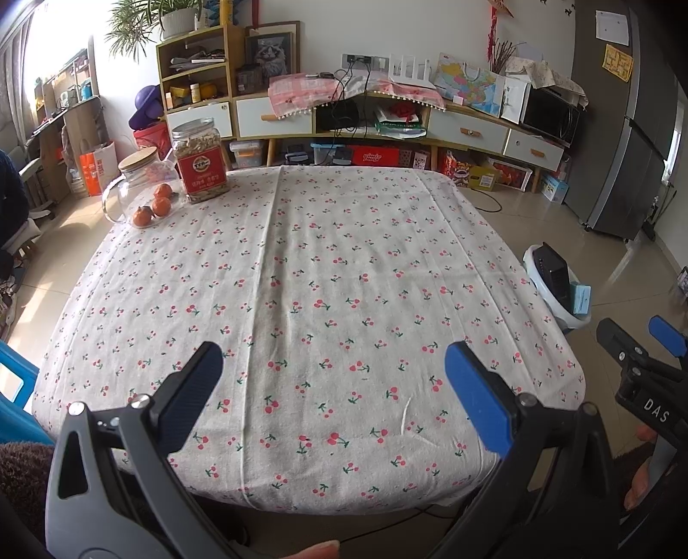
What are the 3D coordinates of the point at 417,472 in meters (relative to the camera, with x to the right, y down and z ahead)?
(0.071, 0.169, 0.164)

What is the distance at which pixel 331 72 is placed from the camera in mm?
1109

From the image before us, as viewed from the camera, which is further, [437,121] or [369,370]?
[437,121]

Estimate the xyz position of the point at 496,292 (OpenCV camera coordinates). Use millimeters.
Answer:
(222, 30, 307)

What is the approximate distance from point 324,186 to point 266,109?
2.756 ft

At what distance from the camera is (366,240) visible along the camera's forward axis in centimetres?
37.9

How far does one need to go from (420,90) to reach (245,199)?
108.5cm

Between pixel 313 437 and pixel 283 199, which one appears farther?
pixel 283 199

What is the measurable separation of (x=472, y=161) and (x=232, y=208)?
1331 millimetres

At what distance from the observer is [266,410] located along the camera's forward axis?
203 millimetres

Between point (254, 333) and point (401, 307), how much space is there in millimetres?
165

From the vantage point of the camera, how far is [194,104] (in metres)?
0.984

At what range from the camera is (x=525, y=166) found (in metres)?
1.191

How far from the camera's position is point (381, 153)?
48.99 inches

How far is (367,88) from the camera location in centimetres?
97.8

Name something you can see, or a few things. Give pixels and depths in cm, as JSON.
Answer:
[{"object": "wooden lid", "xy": [139, 159], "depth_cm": 33.9}, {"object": "table", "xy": [301, 266], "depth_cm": 33.9}, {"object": "red-labelled jar", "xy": [199, 161], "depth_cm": 39.8}]

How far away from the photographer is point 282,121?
107.9cm

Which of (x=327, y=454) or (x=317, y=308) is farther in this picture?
(x=317, y=308)
